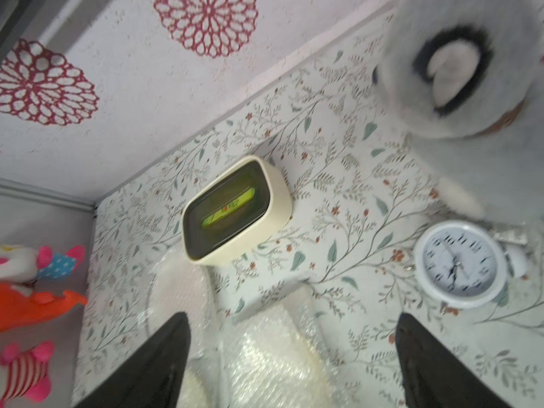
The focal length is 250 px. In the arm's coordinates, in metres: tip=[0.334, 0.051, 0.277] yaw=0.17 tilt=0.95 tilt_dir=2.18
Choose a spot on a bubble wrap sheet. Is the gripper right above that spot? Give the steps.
Bubble wrap sheet: at (282, 373)
Going straight down, the gripper lands at: (402, 302)
Error right in the image ~ -0.178 m
Error up in the image ~ -0.094 m
Image right, in the arm's axes = (cos(yaw), sin(yaw)) = (cos(0.17), sin(0.17)) = (0.986, 0.169)
Image up, in the arm's axes = (-sin(yaw), cos(yaw)) = (-0.169, 0.986)
Move = error right * image right + error up * image up = -0.178 * (0.986, 0.169) + (-0.094) * (-0.169, 0.986) = (-0.160, -0.123) m
Goal = tip + move = (0.334, 0.051) + (-0.160, -0.123) = (0.174, -0.072) m
Distance to move = sqrt((-0.160)**2 + (-0.123)**2) = 0.202 m
Lined up (within 0.02 m)? 0.202 >= 0.02, so no
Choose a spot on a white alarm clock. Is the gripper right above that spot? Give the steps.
White alarm clock: at (461, 260)
Going straight down, the gripper lands at: (402, 302)
Error right in the image ~ 0.070 m
Error up in the image ~ 0.042 m
Image right, in the arm's axes = (cos(yaw), sin(yaw)) = (cos(0.17), sin(0.17)) = (0.986, 0.169)
Image up, in the arm's axes = (-sin(yaw), cos(yaw)) = (-0.169, 0.986)
Move = error right * image right + error up * image up = 0.070 * (0.986, 0.169) + 0.042 * (-0.169, 0.986) = (0.062, 0.053) m
Goal = tip + move = (0.334, 0.051) + (0.062, 0.053) = (0.396, 0.104) m
Distance to move = sqrt(0.062**2 + 0.053**2) = 0.082 m
Lined up (within 0.02 m)? 0.082 >= 0.02, so no
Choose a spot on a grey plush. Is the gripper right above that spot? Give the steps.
Grey plush: at (525, 170)
Going straight down, the gripper lands at: (402, 302)
Error right in the image ~ 0.127 m
Error up in the image ~ 0.105 m
Image right, in the arm's axes = (cos(yaw), sin(yaw)) = (cos(0.17), sin(0.17)) = (0.986, 0.169)
Image up, in the arm's axes = (-sin(yaw), cos(yaw)) = (-0.169, 0.986)
Move = error right * image right + error up * image up = 0.127 * (0.986, 0.169) + 0.105 * (-0.169, 0.986) = (0.107, 0.125) m
Goal = tip + move = (0.334, 0.051) + (0.107, 0.125) = (0.441, 0.176) m
Distance to move = sqrt(0.107**2 + 0.125**2) = 0.165 m
Lined up (within 0.02 m)? 0.165 >= 0.02, so no
